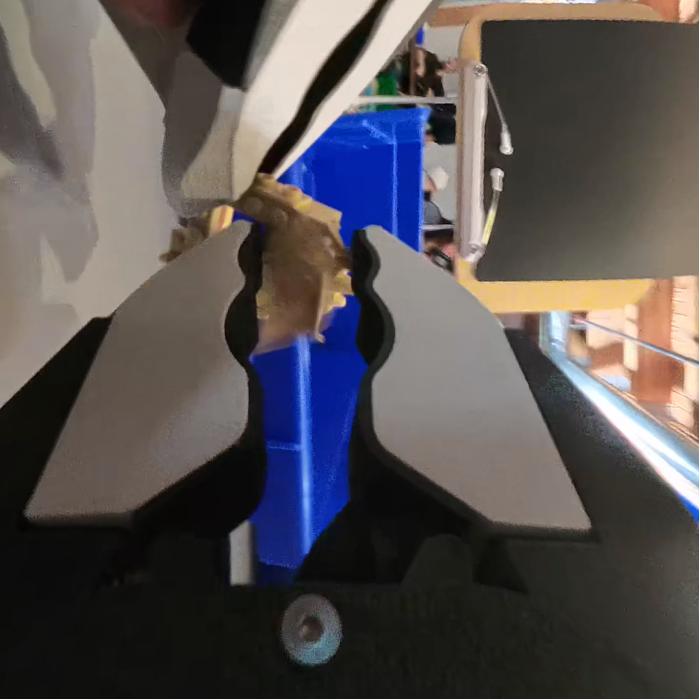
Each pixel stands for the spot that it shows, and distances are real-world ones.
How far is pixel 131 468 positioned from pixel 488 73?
0.595 metres

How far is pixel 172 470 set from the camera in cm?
7.0

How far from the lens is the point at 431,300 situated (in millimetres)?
102

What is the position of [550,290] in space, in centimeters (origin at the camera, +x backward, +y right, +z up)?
(-62.2, 23.0, 7.5)

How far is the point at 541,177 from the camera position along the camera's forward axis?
582mm

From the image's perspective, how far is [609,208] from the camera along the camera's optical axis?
1.992 feet

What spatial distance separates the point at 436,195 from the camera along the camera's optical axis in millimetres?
3236

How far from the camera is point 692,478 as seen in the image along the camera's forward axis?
3.653 m

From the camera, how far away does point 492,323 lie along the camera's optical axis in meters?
0.098

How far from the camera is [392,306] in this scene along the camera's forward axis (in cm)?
9.9

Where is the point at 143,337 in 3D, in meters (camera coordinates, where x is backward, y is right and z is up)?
(-0.088, -0.036, 0.003)

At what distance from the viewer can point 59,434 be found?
0.073 meters

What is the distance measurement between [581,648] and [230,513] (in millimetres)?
44

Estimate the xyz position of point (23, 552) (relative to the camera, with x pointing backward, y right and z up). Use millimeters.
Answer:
(-61, -37, -22)

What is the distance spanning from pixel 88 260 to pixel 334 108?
88 millimetres

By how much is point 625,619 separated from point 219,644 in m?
0.042
